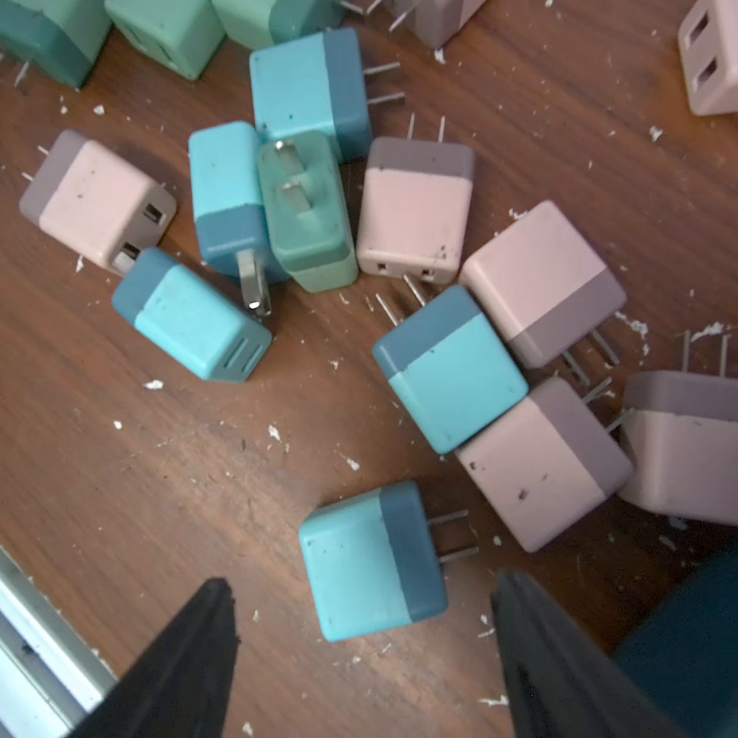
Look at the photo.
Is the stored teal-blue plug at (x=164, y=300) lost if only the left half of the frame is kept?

no

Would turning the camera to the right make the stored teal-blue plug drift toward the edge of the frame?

yes

